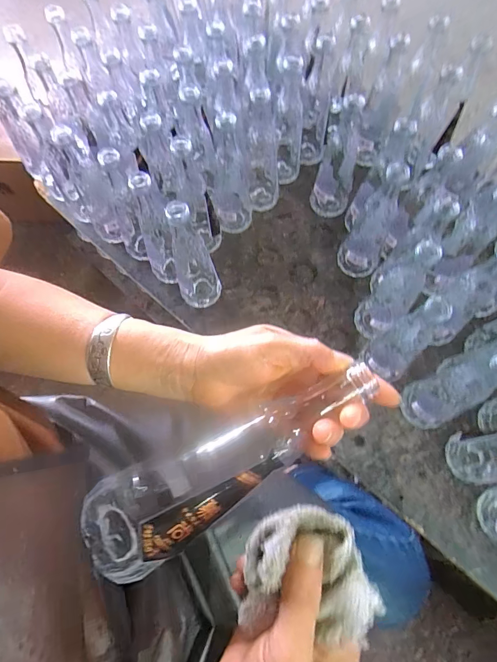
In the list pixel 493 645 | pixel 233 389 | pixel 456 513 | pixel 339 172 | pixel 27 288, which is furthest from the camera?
pixel 493 645

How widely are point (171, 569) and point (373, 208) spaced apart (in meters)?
0.519

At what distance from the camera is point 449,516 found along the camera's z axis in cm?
49.9

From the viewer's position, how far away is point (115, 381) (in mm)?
278

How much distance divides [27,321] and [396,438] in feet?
1.627

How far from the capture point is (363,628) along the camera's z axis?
18.7cm

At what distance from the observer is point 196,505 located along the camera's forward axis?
0.744ft

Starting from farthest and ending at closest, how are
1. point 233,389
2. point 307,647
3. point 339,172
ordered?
point 339,172, point 233,389, point 307,647

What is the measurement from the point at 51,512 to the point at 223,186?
59.9 cm

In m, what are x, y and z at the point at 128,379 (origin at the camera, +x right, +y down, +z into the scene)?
(-0.089, 0.036, 0.276)

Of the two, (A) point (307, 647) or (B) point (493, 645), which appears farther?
(B) point (493, 645)

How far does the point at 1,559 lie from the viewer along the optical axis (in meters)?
0.150

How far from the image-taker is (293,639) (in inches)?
7.08

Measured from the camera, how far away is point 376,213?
55.8cm

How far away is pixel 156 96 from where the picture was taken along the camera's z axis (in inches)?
23.03

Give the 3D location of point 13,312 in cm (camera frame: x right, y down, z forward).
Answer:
(-17.2, -1.4, 27.1)

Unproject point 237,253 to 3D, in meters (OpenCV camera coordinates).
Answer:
(-0.020, -0.143, 0.683)

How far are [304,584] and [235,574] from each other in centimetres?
16.8

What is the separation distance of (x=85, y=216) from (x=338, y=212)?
0.480m

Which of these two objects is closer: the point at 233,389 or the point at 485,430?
the point at 233,389

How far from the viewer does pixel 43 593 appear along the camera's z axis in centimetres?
16.3

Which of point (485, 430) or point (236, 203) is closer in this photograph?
point (485, 430)

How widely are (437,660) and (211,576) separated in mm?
695
